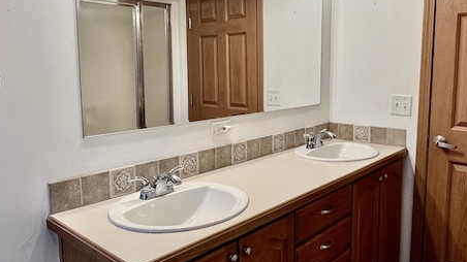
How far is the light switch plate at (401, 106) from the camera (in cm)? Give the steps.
Endpoints: (401, 94), (401, 116)
Physical size ≈ 12.4 cm
Apparent size = 116 - 94 = 22 px
Focal length ≈ 390 px
Distance = focal length * physical size / apparent size = 390 * 12.4 / 22 = 219.8 cm
